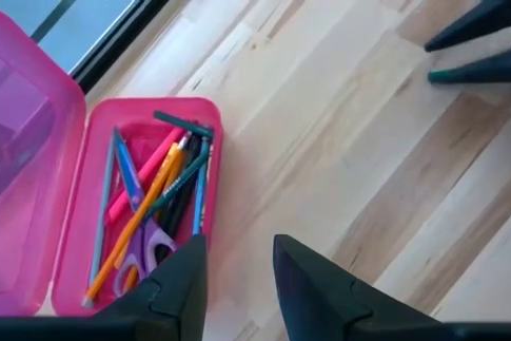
approach-axis distance from the gripper tips to the teal pen at [168, 194] = 0.206 m
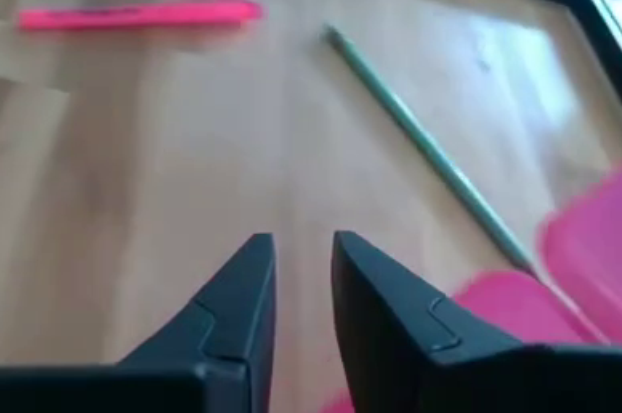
approach-axis distance from the gripper tips to the pink marker at [225, 10] = 0.222 m
